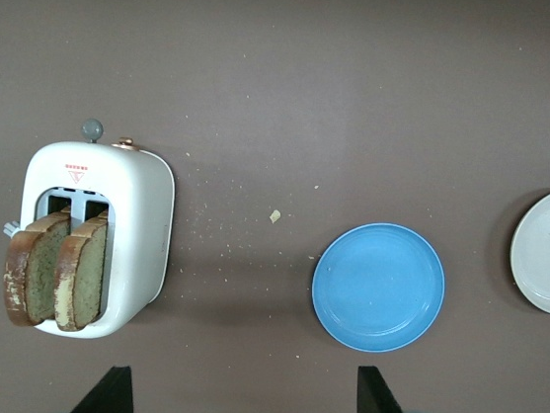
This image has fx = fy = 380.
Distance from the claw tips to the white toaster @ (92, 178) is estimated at 13.0 inches.
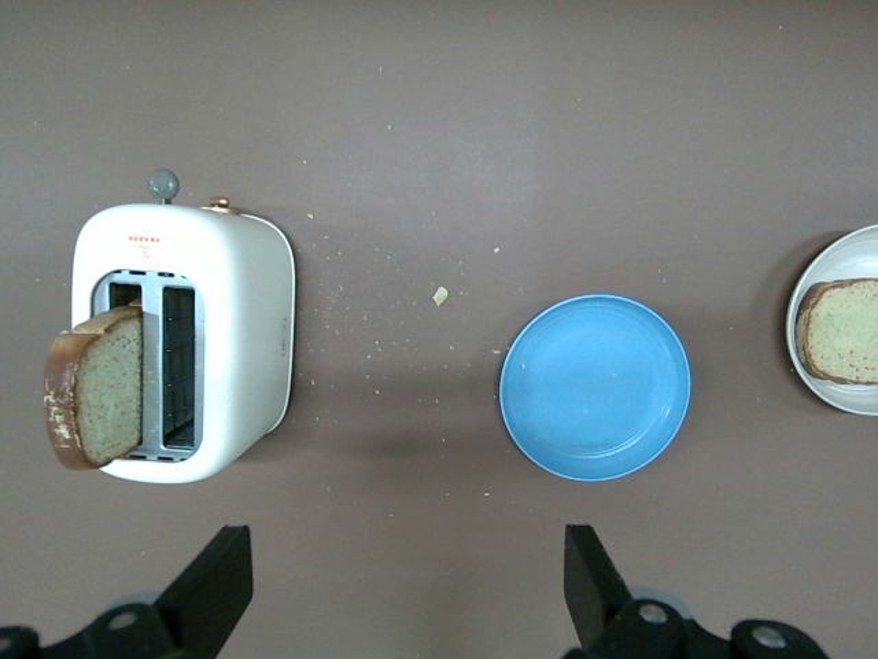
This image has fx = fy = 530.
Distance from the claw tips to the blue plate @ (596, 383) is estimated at 17.3 inches.
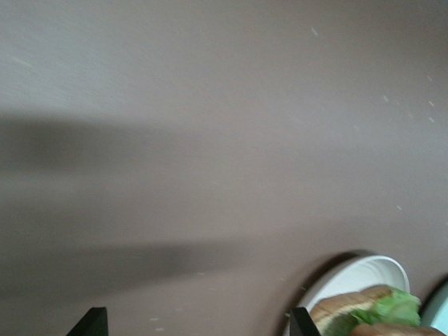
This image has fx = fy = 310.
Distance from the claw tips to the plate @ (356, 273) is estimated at 10.2 inches.
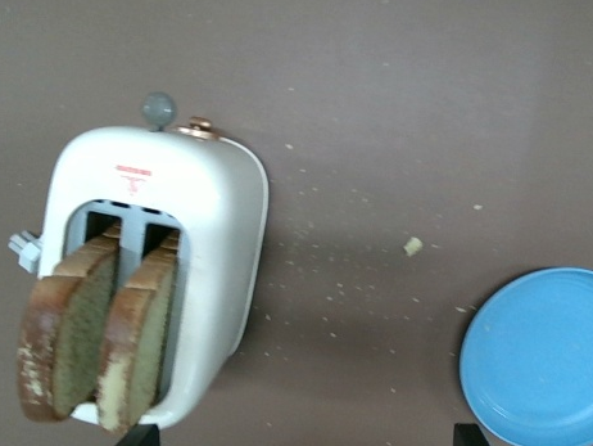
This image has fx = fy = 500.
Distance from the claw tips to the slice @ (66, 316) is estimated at 7.7 inches.
